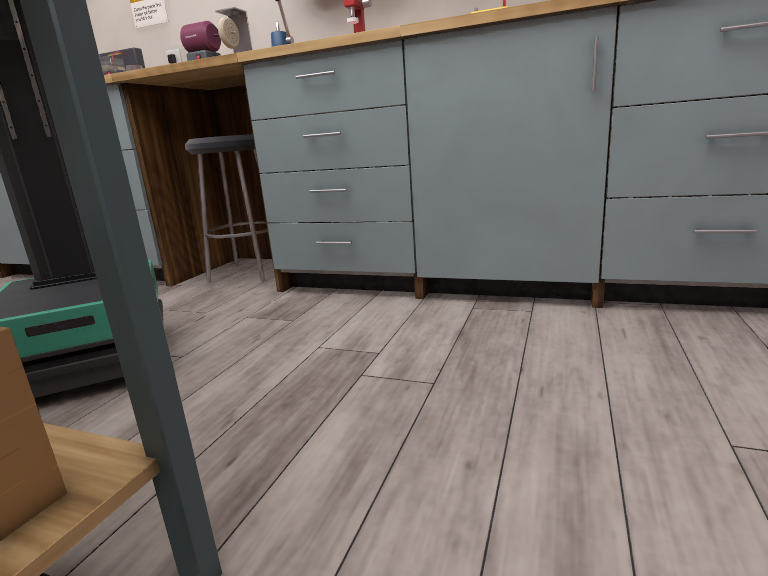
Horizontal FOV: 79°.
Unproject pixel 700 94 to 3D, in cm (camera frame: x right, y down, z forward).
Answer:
(81.9, -50.1, 121.1)

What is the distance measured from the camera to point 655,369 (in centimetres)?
110.4

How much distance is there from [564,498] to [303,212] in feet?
4.262

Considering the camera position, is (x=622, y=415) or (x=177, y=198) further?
(x=177, y=198)

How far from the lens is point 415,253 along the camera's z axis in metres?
1.643

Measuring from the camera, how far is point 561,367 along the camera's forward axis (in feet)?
3.764

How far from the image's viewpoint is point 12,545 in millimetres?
455

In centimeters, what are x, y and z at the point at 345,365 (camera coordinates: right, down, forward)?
(-10.2, 20.6, 124.5)

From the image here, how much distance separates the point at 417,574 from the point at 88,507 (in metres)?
0.417

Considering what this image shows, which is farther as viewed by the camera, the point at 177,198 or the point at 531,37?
the point at 177,198

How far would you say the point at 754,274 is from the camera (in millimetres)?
1295

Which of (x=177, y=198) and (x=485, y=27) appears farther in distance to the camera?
(x=177, y=198)

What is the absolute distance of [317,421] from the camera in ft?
3.299

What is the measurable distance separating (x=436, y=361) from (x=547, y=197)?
0.619 m

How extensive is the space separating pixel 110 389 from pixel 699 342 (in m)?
1.536

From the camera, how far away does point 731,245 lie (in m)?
1.292

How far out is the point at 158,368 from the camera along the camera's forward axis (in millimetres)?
540

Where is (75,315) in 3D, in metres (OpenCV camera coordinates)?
(-0.737, 0.066, 1.117)

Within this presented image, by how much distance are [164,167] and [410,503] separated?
185.3 cm

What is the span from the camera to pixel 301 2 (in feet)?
6.606

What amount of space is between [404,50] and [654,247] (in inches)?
37.31

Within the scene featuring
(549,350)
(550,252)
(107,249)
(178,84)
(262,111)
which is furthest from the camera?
(178,84)

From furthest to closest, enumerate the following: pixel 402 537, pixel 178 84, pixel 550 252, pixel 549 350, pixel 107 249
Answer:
pixel 178 84
pixel 550 252
pixel 549 350
pixel 402 537
pixel 107 249
